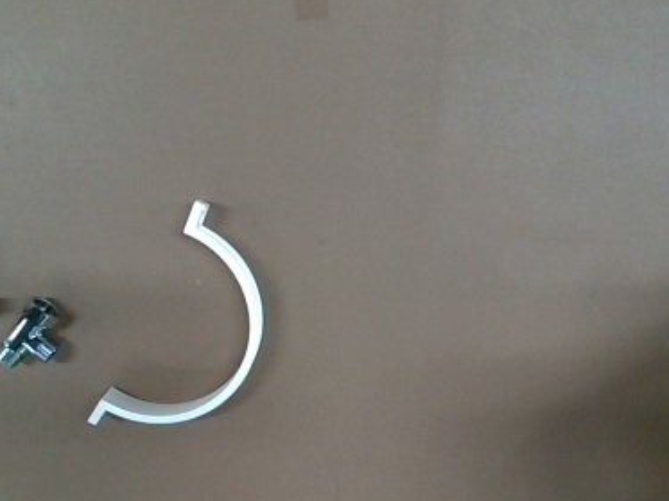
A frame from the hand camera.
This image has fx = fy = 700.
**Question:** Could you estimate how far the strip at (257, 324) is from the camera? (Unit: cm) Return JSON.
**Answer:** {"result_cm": 52.5}

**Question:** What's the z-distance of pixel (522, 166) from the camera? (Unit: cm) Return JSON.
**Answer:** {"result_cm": 52.2}

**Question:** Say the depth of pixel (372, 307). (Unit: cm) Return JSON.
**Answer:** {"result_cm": 53.5}

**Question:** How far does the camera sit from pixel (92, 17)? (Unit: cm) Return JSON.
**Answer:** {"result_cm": 51.3}

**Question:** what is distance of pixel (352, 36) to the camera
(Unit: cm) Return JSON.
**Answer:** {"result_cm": 51.3}

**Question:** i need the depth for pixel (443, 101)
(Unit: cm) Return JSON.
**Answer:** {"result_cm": 51.7}

